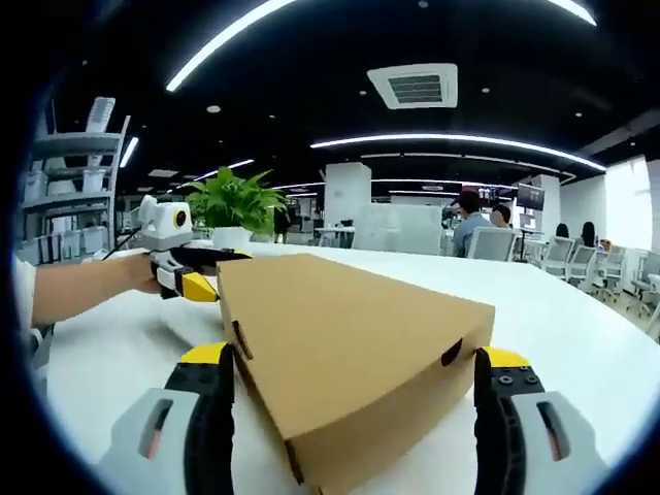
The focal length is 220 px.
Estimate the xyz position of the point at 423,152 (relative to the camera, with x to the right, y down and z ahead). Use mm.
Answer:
(1780, -2317, 4468)

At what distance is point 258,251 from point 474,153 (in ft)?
16.461

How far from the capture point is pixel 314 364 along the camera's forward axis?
0.270 feet

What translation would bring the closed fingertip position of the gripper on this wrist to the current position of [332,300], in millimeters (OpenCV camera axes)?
(-22, -20, 26)

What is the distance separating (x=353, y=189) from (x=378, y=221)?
159.48 inches

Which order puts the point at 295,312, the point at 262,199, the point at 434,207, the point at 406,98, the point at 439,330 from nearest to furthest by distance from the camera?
1. the point at 439,330
2. the point at 295,312
3. the point at 262,199
4. the point at 434,207
5. the point at 406,98

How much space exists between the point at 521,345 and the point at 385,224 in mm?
961

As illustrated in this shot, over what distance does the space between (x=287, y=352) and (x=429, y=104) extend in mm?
3069

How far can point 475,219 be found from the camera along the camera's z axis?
1505 millimetres

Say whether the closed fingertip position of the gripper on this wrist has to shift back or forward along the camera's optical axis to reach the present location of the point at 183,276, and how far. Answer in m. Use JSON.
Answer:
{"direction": "forward", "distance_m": 0.063}

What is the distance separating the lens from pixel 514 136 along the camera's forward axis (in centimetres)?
257.5

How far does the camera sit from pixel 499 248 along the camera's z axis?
4.409ft

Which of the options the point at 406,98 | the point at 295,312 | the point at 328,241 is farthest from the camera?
the point at 328,241

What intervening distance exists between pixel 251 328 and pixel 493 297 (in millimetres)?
486

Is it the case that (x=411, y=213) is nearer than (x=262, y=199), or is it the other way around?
(x=262, y=199)

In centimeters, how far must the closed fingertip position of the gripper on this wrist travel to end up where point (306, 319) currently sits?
3.8

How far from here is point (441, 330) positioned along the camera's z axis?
0.351 feet

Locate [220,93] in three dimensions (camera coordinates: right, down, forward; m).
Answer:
(-1.693, -2.113, 1.938)

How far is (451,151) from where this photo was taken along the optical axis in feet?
13.562

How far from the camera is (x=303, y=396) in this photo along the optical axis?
0.063 m

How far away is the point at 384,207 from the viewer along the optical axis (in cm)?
114.0

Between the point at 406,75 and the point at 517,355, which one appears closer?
the point at 517,355

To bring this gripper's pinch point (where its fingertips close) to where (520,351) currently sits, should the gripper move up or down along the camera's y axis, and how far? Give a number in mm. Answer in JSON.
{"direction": "down", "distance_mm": 76}

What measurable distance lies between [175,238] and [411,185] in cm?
563.7

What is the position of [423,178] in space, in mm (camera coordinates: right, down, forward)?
(1992, -1893, 5204)

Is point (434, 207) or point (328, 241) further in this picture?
point (328, 241)

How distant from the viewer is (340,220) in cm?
500.6
